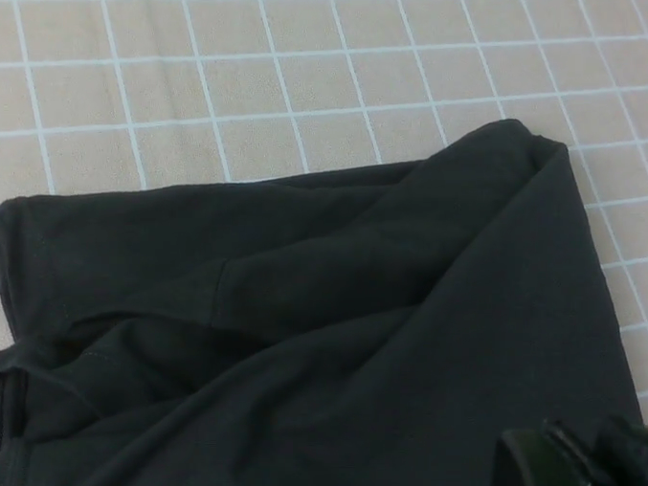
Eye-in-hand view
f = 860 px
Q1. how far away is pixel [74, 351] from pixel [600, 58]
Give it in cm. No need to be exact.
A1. 42 centimetres.

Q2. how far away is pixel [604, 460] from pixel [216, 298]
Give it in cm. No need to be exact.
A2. 29 centimetres.

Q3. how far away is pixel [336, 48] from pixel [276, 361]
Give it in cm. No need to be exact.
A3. 24 centimetres.

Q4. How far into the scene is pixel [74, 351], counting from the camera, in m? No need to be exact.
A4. 0.38 metres.

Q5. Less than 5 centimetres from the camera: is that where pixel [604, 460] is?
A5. Nope.

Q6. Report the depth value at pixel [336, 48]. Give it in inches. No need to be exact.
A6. 21 inches.

